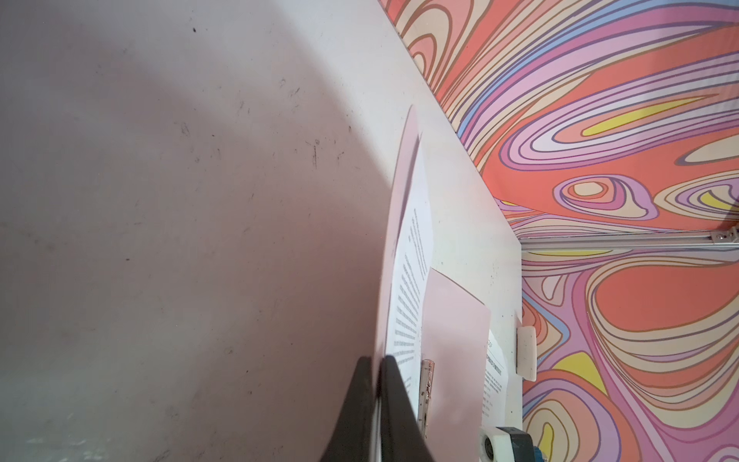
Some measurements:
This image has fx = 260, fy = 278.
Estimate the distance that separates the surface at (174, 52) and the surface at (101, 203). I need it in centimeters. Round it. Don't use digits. eight centimetres
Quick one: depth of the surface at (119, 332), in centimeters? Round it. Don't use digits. eleven centimetres
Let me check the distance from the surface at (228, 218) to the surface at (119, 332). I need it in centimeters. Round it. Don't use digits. seven centimetres
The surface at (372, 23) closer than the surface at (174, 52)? nope
